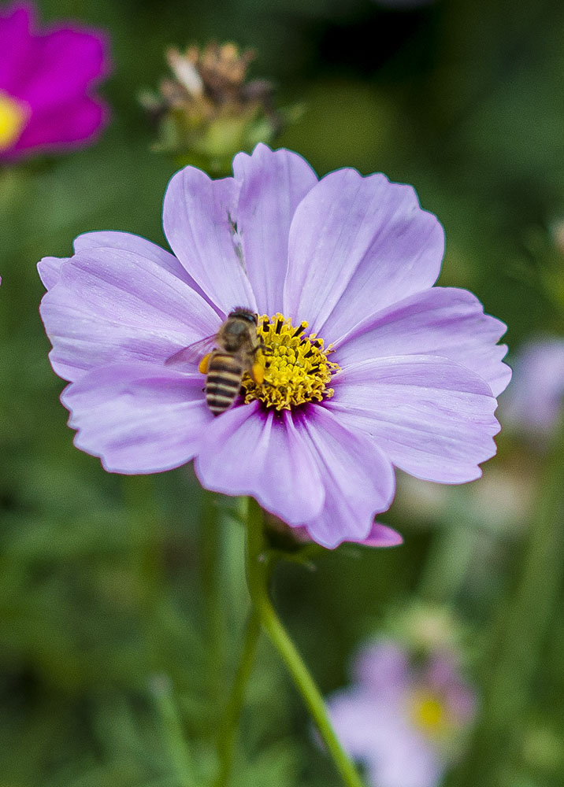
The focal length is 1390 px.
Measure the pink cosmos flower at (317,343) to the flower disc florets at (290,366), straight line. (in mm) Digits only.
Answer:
6
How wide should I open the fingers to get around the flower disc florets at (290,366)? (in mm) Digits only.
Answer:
11
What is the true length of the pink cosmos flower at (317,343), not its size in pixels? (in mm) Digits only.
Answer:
55
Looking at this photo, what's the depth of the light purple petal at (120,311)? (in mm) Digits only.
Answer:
158
